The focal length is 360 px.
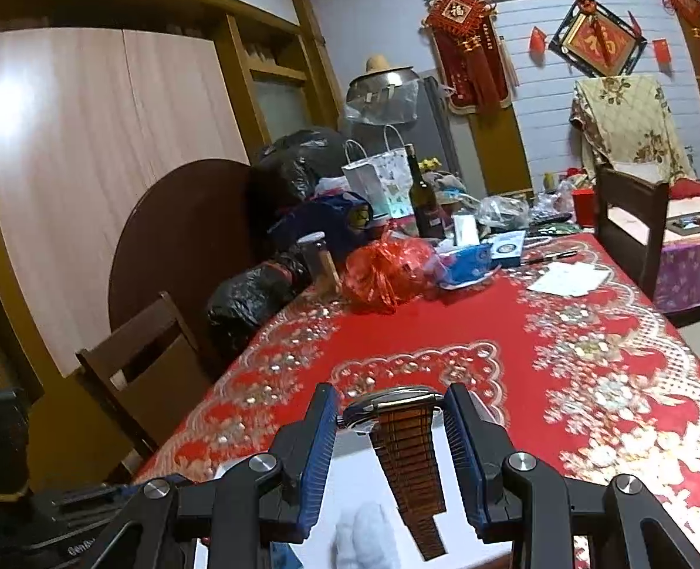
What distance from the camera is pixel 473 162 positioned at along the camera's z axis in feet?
8.49

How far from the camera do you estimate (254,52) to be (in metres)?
2.19

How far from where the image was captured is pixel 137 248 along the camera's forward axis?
45.17 inches

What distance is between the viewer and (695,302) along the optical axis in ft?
3.84

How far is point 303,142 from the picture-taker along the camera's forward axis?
147.3 centimetres

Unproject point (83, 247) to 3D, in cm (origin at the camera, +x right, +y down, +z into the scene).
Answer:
(-88.8, -13.4, 96.0)

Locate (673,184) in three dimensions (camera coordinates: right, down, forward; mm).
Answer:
(2466, -832, 1888)

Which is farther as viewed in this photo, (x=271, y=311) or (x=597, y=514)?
(x=271, y=311)

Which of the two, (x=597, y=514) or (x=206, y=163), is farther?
(x=206, y=163)

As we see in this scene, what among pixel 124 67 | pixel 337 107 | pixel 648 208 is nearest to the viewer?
pixel 648 208

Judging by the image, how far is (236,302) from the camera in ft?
3.45

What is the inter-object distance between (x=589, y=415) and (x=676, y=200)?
2.41 meters

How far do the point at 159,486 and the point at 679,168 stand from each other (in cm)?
331.4

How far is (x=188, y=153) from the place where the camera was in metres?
1.47

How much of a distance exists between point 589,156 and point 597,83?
1.960 feet

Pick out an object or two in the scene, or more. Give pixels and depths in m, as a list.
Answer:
- white tray (474, 548): 0.241 m
- wristwatch (395, 403): 0.114 m
- bottle (423, 195): 1.007 m
- brown banded strap (411, 478): 0.121 m
- white cotton wad (366, 551): 0.238 m

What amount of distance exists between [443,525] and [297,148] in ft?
4.78

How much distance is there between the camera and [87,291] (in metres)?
0.96
